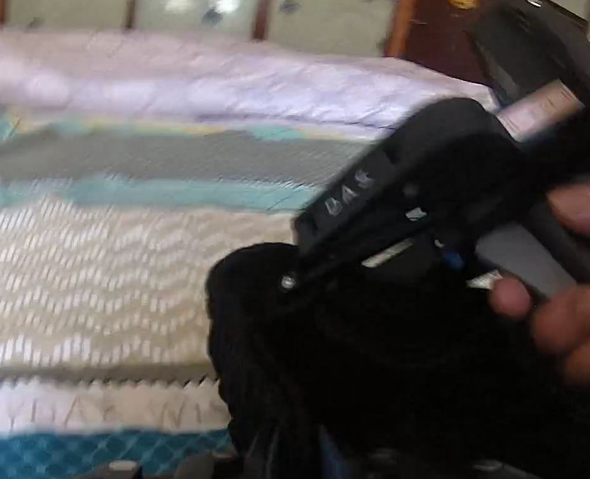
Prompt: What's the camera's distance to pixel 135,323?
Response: 30.1 centimetres

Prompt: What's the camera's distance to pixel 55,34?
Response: 127.0 centimetres

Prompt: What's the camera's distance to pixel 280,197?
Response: 57.2 centimetres

